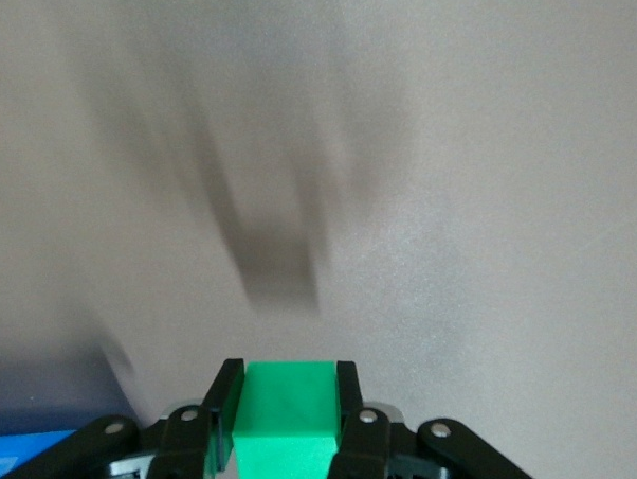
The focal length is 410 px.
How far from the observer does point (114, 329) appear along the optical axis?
228mm

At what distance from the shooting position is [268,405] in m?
0.138

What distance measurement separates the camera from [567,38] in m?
0.160

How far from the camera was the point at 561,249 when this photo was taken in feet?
0.627

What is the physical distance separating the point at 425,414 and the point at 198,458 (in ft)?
0.577

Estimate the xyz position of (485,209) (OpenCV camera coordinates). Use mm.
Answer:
(76, -14, 187)

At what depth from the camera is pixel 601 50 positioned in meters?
0.160

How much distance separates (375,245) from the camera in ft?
0.648

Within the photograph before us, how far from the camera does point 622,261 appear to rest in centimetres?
19.1

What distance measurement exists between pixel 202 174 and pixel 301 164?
47 mm

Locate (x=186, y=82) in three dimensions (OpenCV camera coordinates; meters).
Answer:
(-0.057, -0.068, 0.177)

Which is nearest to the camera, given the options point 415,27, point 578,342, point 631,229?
point 415,27

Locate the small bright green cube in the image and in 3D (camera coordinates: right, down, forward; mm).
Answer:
[283, 422], at (-12, 59, 132)

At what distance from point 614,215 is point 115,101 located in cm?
22.9

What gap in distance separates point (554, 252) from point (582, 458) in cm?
13.8

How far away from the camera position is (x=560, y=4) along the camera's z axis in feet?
0.512

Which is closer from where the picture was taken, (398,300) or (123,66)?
(123,66)
